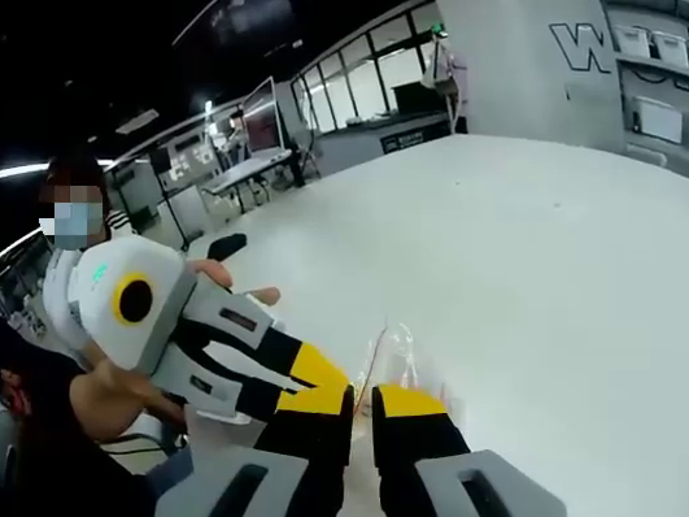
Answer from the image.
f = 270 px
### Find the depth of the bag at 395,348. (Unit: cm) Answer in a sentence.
Its depth is about 23.8 cm.

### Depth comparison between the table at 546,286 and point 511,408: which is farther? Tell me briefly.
Probably the table at 546,286.

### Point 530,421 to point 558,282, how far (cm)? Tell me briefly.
Around 16.8 cm, point to point.

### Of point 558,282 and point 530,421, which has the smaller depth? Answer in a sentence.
It looks like point 530,421 is nearer.

